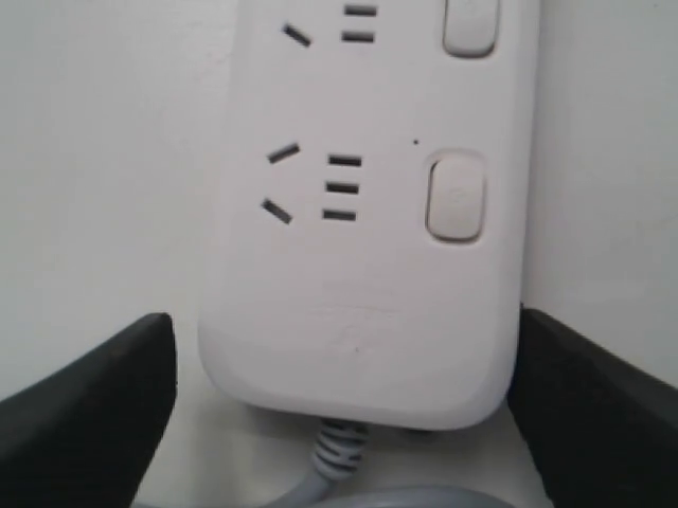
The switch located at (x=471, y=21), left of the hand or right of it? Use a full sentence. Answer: Compared with the jaws, the switch located at (x=471, y=21) is off to the right.
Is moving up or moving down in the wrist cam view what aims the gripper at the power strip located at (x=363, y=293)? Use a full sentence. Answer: As shown by the wrist cam, the gripper reaches the power strip in aim by moving up.
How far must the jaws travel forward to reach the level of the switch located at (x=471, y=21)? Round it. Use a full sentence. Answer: For the fingertips to be even with the switch located at (x=471, y=21), the arm must advance 3 cm.
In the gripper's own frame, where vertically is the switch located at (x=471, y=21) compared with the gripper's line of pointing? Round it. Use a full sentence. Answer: Viewed through the wrist-mounted camera, the switch located at (x=471, y=21) is displaced vertically from the gripper's boresight by 7 cm up.
